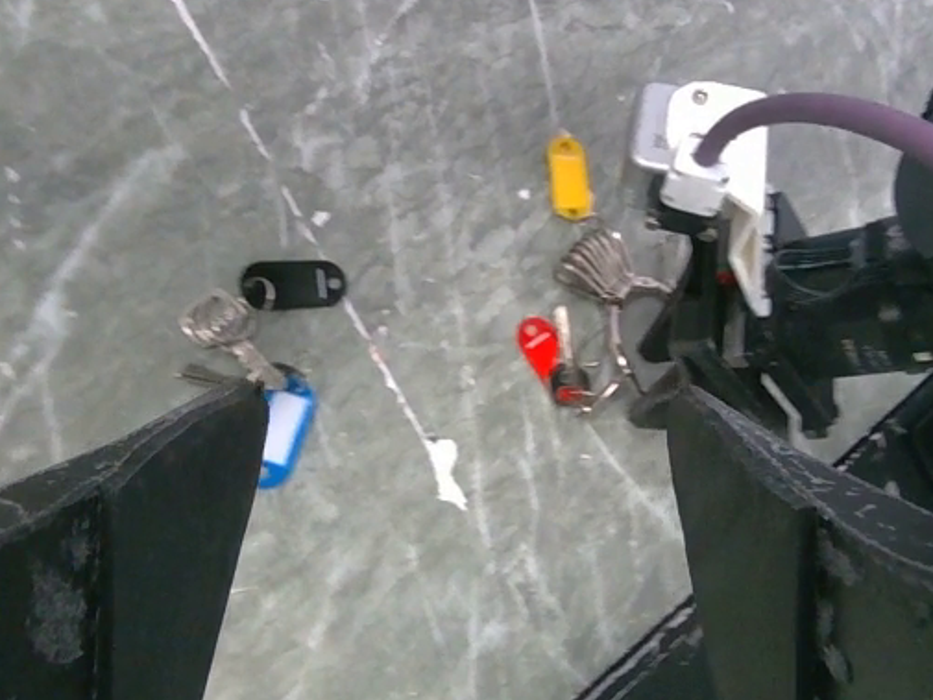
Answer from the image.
The vertical direction in the picture that takes the red tag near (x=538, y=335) to the orange-yellow tagged key is up.
The gripper is, relative to the red tag in this image, on the left.
In the image, the sideways direction away from the orange-yellow tagged key for the gripper is left.
